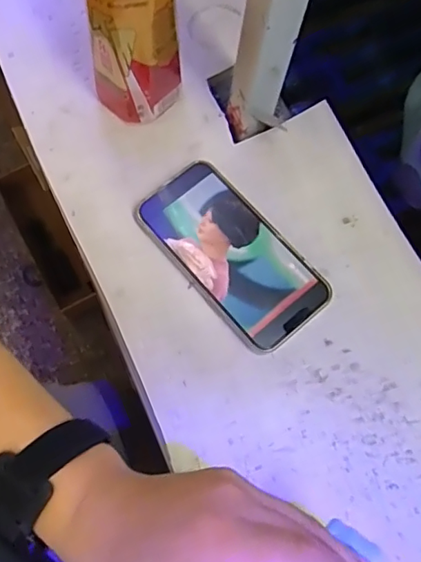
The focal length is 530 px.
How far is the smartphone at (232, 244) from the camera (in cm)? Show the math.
Edges: (164, 184), (301, 326)
Real size across the view ≈ 16.0 cm
Size in the image = √((301 − 164)² + (326 − 184)²) = 197 px
Distance from the camera = focal length × real size ÷ size in the image = 530 × 16.0 ÷ 197 = 43.0 cm
